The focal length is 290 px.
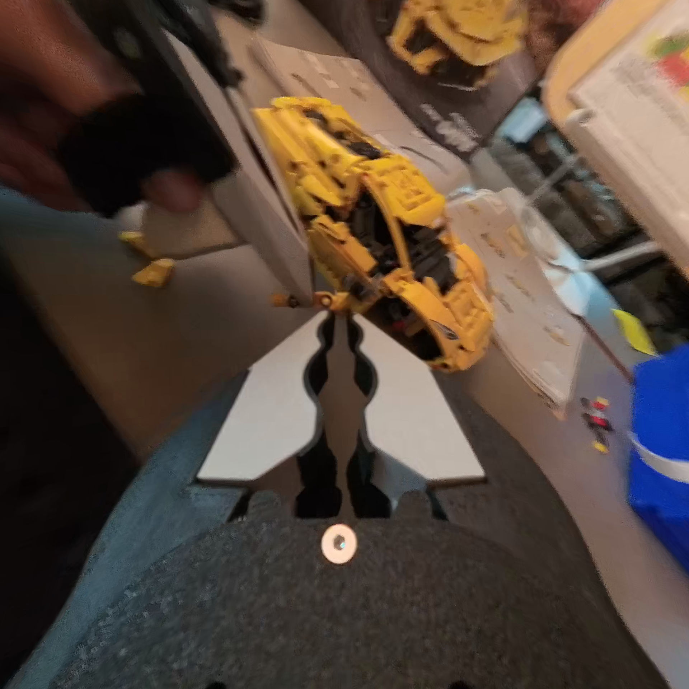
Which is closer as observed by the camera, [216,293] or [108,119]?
[108,119]

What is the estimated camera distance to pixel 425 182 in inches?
9.06

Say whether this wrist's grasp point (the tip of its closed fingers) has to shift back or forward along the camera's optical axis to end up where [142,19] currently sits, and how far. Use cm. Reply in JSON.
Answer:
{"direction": "back", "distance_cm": 7.5}

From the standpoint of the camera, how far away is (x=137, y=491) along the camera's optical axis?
0.201 ft

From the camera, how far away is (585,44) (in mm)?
306

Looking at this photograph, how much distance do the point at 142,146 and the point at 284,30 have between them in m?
0.440

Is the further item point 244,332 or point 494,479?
point 244,332

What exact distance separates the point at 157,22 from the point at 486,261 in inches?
13.71

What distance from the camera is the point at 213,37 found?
0.404 ft

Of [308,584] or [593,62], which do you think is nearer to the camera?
[308,584]

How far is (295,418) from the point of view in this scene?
78mm

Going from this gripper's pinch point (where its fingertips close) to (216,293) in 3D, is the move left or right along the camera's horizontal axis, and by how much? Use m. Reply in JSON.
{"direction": "left", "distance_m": 0.081}

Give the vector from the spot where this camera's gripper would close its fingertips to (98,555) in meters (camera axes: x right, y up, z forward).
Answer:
(-0.043, -0.053, -0.101)

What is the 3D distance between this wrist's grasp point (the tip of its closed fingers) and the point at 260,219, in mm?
61

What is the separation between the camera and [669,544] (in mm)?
284

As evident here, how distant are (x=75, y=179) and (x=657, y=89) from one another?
1.614 feet

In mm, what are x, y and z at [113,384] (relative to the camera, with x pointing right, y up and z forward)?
(-113, -20, 141)

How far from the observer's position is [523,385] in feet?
0.969

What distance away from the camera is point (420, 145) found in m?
0.390

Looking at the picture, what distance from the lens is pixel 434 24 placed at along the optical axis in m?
0.370

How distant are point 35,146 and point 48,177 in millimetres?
10

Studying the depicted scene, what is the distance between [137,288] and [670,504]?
46.0cm

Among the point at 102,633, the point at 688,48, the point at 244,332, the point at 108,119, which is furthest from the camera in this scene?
the point at 688,48

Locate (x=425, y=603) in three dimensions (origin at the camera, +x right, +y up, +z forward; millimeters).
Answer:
(12, -38, 43)

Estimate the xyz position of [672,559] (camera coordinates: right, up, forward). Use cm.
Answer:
(32.7, -21.5, 28.8)

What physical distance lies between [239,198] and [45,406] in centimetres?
11.1

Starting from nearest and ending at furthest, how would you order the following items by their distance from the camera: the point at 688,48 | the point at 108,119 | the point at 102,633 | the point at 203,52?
the point at 102,633 → the point at 108,119 → the point at 203,52 → the point at 688,48
